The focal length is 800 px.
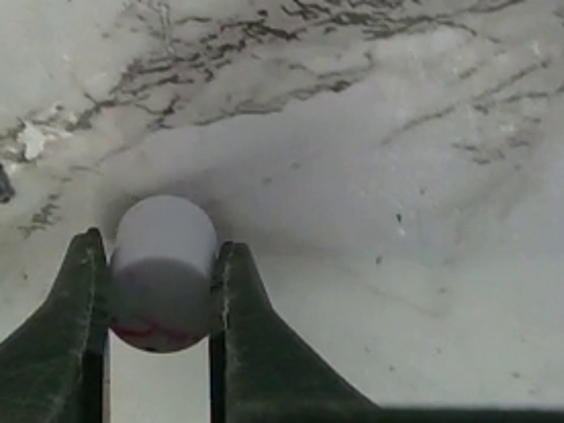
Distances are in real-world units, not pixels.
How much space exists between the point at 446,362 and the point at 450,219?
0.110 feet

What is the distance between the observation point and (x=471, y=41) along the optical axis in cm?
13.9

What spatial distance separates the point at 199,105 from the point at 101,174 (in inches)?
0.94

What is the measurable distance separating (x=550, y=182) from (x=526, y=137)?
0.01 meters

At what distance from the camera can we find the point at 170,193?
0.499 ft

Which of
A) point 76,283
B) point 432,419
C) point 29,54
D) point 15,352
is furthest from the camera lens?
point 29,54

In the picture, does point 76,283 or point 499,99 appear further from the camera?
point 499,99

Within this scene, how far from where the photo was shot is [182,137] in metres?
0.15

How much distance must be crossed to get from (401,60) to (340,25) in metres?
0.01

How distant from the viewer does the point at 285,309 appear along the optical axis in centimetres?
16.5

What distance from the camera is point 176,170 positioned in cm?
15.0

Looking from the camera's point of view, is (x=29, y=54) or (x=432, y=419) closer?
(x=432, y=419)

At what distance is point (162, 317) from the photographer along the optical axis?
0.433ft

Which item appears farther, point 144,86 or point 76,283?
point 144,86

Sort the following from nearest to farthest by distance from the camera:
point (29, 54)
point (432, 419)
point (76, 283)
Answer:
point (432, 419)
point (76, 283)
point (29, 54)

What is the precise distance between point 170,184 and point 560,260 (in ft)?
0.25

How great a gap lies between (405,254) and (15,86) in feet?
0.26

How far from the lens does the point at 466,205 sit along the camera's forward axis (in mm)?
154

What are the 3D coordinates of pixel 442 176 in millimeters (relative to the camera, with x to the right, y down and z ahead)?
(29, -7, 151)

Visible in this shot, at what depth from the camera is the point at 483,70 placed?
141 millimetres

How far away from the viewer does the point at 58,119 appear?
0.14 meters

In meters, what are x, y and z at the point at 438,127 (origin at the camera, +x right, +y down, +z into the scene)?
(0.028, -0.015, 0.146)

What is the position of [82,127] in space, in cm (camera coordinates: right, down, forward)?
(-3.7, -1.6, 14.6)
